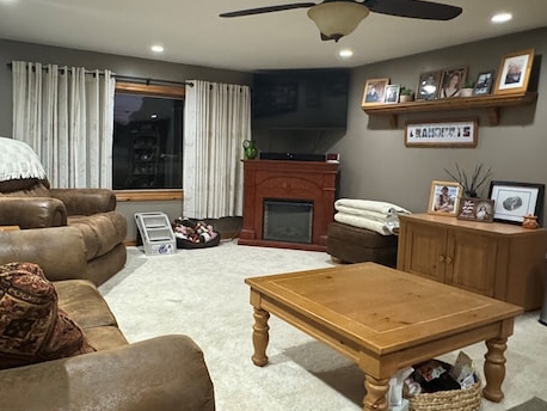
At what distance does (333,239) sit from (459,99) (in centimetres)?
176

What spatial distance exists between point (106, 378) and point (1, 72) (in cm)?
420

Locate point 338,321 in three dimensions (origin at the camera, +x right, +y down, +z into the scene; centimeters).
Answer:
(26, 46, 175)

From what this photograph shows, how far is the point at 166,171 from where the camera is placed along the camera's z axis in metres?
5.08

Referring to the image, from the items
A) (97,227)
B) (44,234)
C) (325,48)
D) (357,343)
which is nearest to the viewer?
(357,343)

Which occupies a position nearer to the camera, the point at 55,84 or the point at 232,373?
the point at 232,373

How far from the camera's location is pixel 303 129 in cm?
543

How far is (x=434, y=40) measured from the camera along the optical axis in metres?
3.74

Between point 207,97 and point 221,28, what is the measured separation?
1650mm

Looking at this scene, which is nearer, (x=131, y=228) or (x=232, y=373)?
(x=232, y=373)

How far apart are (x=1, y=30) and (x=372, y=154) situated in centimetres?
393

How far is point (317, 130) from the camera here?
18.1 feet

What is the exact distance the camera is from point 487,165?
3.79 m

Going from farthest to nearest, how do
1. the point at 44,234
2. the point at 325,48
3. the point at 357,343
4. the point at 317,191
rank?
the point at 317,191 > the point at 325,48 > the point at 44,234 > the point at 357,343

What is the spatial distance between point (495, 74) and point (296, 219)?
8.25 ft

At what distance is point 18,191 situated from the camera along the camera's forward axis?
135 inches

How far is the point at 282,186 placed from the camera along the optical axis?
5.06m

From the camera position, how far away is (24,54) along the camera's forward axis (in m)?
3.97

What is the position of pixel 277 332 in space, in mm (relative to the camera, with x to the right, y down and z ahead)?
(21, 781, 2667)

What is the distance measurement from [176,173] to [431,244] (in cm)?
303

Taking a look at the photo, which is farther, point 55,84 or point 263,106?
point 263,106

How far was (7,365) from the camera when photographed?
2.66 ft

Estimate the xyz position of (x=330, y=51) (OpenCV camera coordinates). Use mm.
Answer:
(574, -1568, 4230)
